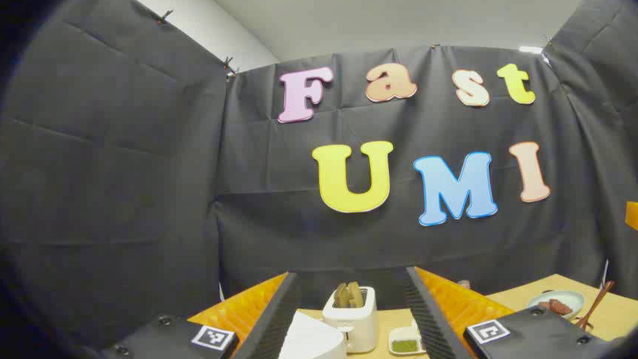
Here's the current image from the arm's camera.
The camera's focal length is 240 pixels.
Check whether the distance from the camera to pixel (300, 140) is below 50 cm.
no

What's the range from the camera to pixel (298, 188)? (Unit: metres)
around 1.049 m

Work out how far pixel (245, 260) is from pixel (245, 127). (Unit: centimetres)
around 77.7 cm

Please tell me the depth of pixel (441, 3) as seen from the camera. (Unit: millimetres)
around 1536 mm

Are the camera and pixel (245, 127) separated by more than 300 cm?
no

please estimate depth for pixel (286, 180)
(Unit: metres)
around 1.076 m

